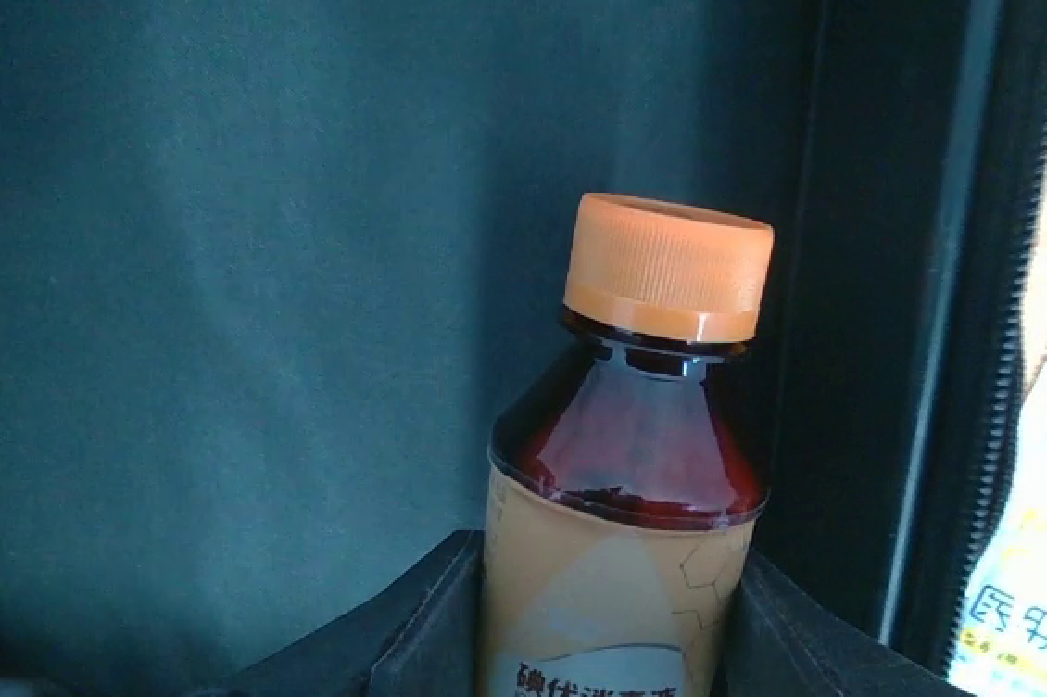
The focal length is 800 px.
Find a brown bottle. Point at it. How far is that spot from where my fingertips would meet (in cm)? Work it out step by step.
Where the fingertips would meet: at (603, 553), depth ≈ 14.9 cm
Brown bottle: at (629, 490), depth ≈ 10.7 cm
Ahead = object depth - fingertip depth = 10.7 - 14.9 = -4.2 cm
Right of the fingertips ≈ 0.4 cm
Down from the fingertips ≈ -1.4 cm
Distance = sqrt(ahead^2 + right^2 + down^2) = sqrt((-4.2)^2 + 0.4^2 + (-1.4)^2) = 4.4 cm
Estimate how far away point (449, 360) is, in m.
0.191
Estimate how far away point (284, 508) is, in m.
0.202
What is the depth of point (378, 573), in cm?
20.8
